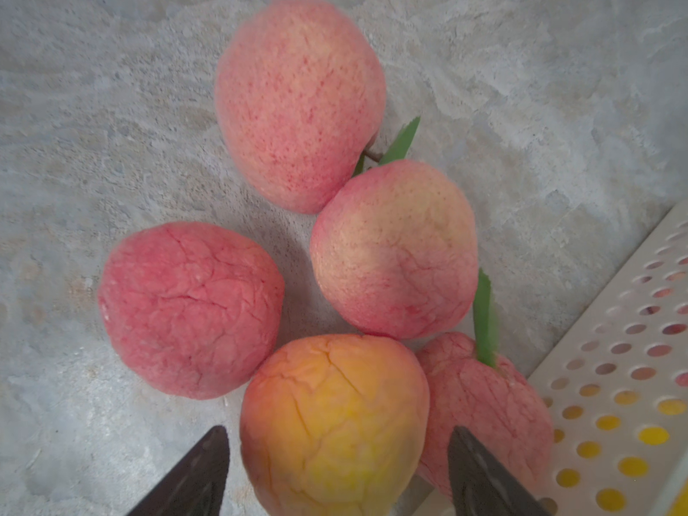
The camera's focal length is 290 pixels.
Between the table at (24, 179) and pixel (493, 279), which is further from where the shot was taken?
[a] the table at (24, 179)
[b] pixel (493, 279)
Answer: [b]
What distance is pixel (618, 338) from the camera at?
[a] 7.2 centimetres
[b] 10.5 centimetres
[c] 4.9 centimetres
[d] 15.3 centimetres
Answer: [d]
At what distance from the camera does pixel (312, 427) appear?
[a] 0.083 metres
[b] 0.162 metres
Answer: [a]
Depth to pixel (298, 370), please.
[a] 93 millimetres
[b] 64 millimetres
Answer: [a]
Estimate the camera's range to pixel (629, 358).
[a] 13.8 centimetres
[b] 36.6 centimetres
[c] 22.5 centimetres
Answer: [a]
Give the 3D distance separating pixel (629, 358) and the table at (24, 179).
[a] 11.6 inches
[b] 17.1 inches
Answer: [a]
